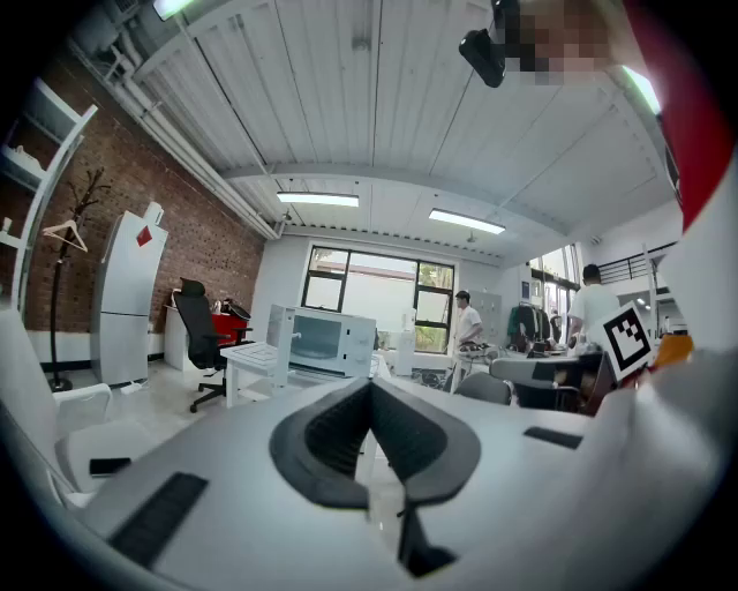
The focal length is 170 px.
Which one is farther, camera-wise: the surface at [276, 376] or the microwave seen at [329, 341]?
The microwave seen at [329, 341].
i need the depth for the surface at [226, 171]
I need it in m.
1.76m.
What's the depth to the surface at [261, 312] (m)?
3.27m.
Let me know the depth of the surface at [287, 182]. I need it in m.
2.16m.
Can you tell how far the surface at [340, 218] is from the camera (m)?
3.12m.
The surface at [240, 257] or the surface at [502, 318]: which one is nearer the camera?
The surface at [240, 257].
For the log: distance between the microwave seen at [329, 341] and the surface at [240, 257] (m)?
3.20m.
